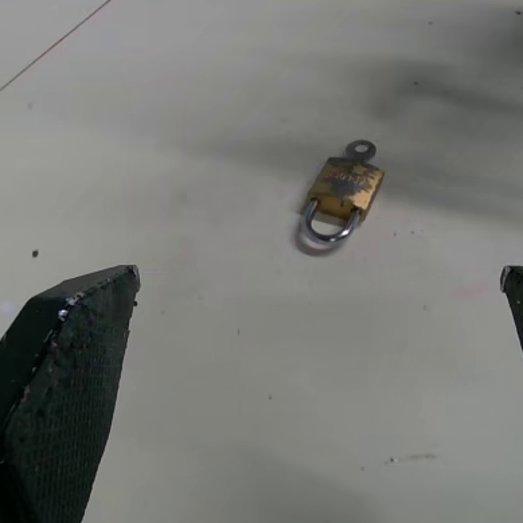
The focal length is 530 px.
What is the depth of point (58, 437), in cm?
6.7
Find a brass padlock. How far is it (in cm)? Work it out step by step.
Position in the image: (343, 192)
Opposite edges: (315, 178), (370, 205)
Apparent size = √((370 − 315)² + (205 − 178)²) = 61 px
True size ≈ 2.4 cm
Depth = focal length × true size / apparent size = 530 × 2.4 / 61 = 20.9 cm
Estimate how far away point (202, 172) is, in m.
0.220
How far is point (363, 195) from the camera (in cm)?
19.6
